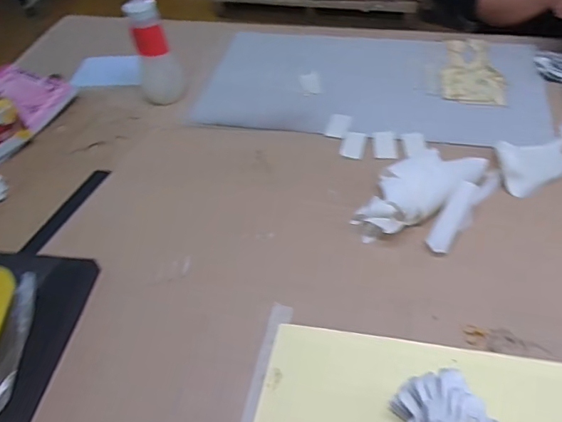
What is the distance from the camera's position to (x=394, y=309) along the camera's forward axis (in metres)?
0.559

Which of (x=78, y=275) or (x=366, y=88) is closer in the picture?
(x=78, y=275)

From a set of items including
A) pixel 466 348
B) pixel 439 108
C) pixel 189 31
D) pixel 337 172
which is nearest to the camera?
pixel 466 348

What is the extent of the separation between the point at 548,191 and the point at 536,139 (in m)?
0.108

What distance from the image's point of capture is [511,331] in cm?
52.0

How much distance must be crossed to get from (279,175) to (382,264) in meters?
0.197

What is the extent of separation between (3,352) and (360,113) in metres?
0.554

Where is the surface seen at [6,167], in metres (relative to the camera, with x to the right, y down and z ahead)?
(-0.390, -0.065, 0.737)

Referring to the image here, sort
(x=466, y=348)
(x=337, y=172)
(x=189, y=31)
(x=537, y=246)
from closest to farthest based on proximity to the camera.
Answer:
1. (x=466, y=348)
2. (x=537, y=246)
3. (x=337, y=172)
4. (x=189, y=31)

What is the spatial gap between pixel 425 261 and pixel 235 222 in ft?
0.789

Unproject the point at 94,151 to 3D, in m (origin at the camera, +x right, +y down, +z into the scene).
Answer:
(-0.276, -0.091, 0.762)

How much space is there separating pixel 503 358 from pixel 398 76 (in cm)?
48.4

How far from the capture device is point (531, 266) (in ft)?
1.854

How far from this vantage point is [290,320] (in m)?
0.565

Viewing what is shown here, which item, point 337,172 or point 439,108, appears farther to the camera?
point 439,108

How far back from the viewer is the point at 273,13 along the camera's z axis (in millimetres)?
2278

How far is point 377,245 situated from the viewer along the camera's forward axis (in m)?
0.608

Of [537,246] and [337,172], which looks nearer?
[537,246]

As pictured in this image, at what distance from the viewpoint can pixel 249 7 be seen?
2.357m

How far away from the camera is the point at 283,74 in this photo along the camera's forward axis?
84.0 centimetres

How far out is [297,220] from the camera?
2.113 feet

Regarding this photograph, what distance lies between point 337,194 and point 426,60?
34.2 cm

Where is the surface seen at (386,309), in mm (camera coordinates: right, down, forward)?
(120, 109, 561)
